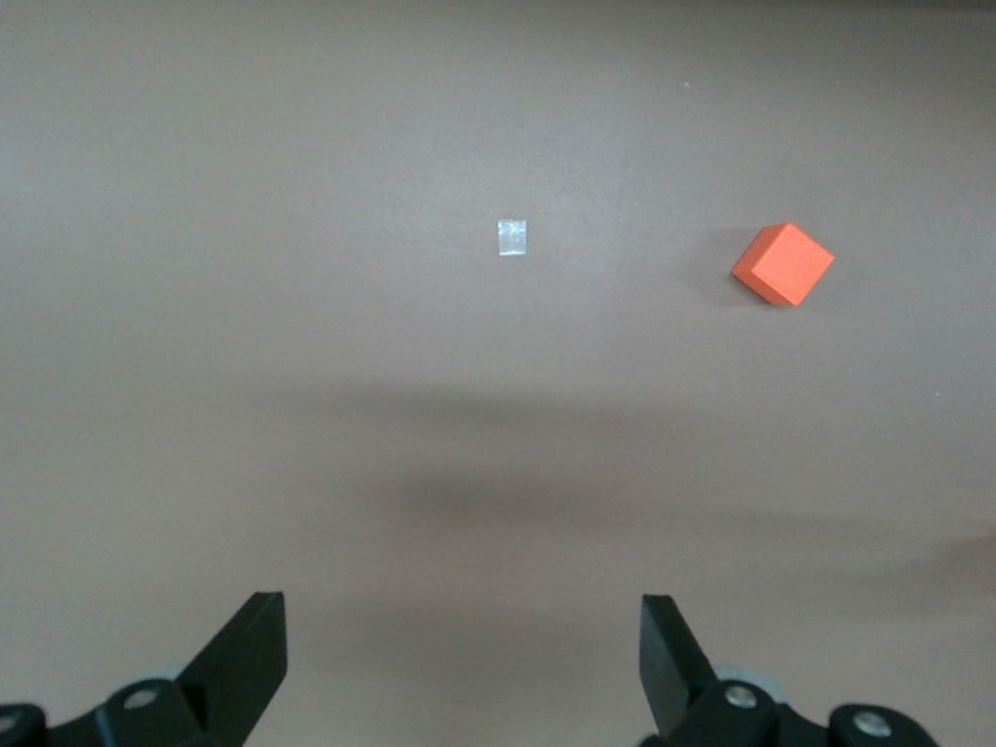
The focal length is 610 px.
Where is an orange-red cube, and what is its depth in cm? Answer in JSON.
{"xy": [783, 263], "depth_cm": 48.6}
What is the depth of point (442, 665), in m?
0.599
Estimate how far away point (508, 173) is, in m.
0.520
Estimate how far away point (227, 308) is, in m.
0.544
